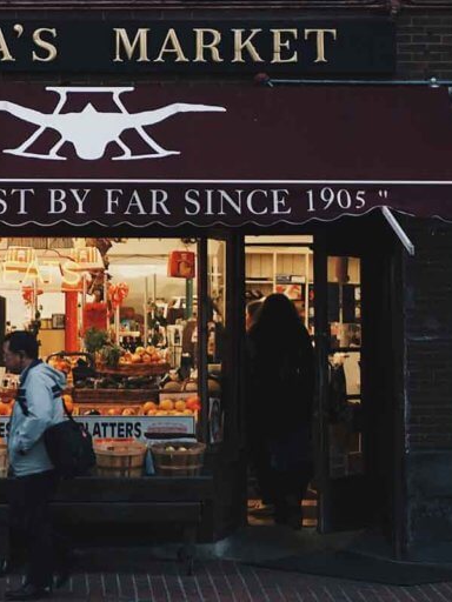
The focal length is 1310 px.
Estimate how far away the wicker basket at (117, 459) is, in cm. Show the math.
Endpoints: (95, 453), (147, 453)
Actual size ≈ 36.9 cm
Apparent size = 147 − 95 = 52 px
Distance from the camera = focal length × actual size ÷ apparent size = 1310 × 36.9 ÷ 52 = 929.6 cm
